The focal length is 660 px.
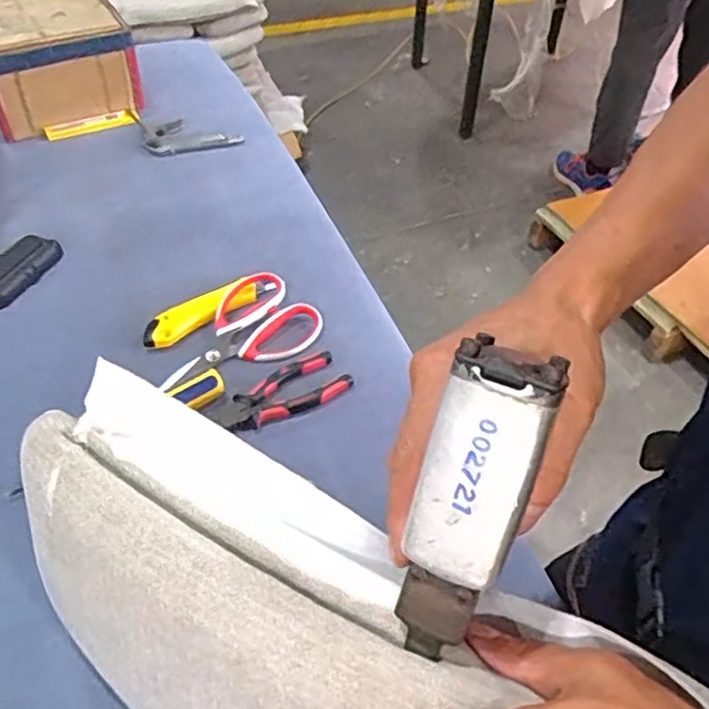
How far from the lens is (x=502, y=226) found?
203.8 cm

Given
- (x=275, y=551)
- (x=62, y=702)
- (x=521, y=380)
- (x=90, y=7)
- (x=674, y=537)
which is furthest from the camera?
(x=90, y=7)

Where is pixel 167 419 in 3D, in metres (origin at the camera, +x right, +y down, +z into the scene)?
(-0.096, 0.033, 0.335)

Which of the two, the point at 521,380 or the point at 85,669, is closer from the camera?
the point at 521,380

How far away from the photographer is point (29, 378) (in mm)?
622

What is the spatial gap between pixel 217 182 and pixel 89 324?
293mm

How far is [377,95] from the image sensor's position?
2701mm

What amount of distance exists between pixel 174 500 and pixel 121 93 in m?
0.836

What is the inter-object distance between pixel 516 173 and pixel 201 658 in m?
2.232

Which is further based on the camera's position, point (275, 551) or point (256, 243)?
point (256, 243)

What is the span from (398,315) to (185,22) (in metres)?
1.048

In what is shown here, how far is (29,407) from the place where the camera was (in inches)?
23.54

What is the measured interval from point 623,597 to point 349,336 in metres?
0.356

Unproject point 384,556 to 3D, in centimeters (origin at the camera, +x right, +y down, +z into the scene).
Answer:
(1.4, 9.7, 32.5)

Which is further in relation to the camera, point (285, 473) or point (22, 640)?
point (22, 640)

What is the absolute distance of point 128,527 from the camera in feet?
1.074

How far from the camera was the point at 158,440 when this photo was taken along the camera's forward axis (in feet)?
1.107

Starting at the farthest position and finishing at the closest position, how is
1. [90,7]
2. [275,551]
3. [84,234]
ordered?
[90,7] → [84,234] → [275,551]

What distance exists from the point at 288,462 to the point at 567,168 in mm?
1885

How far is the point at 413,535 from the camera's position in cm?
26.7

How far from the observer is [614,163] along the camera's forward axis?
6.757 feet

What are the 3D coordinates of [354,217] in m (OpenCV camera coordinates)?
(-0.001, -0.436, 2.079)

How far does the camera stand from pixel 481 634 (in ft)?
0.999
